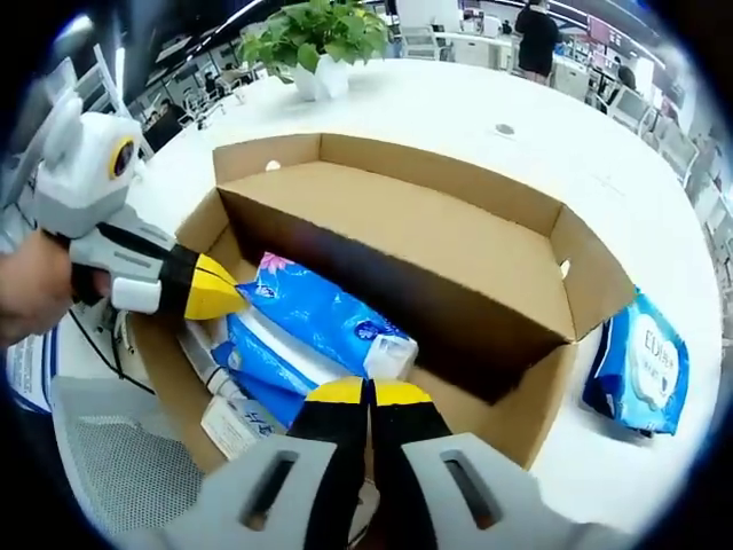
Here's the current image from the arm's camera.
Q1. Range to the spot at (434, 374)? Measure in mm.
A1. 159 millimetres

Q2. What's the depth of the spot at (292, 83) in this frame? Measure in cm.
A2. 54.1 centimetres

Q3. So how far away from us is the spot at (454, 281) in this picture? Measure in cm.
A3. 10.4 centimetres

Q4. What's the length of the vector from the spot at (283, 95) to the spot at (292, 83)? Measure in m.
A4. 0.133 metres

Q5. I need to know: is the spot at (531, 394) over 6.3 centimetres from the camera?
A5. Yes

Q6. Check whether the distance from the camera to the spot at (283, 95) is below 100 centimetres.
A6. Yes

